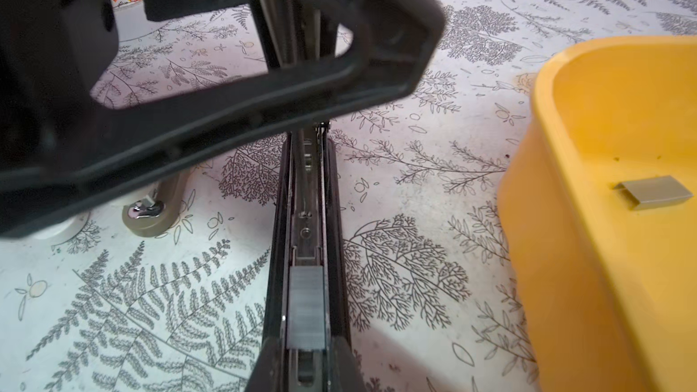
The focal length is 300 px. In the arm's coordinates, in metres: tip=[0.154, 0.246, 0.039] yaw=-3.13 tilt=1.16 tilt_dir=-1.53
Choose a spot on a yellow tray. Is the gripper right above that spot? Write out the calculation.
Yellow tray: at (629, 280)
Where the gripper would land: (309, 375)
Gap right in the picture ~ 0.077 m
Gap up in the picture ~ 0.006 m
Picture right, in the arm's axes = (cos(yaw), sin(yaw)) = (cos(-3.13), sin(-3.13)) = (-1.000, -0.012)
Picture up, in the arm's axes = (-sin(yaw), cos(yaw)) = (0.012, -1.000)
Move = gap right * picture right + gap up * picture up = 0.077 * (-1.000, -0.012) + 0.006 * (0.012, -1.000) = (-0.077, -0.007) m
Target = tip + move = (0.154, 0.246) + (-0.077, -0.007) = (0.077, 0.239) m
Distance to move = sqrt((-0.077)**2 + (-0.007)**2) = 0.077 m
Lined up (within 0.02 m)? 0.077 >= 0.02, so no
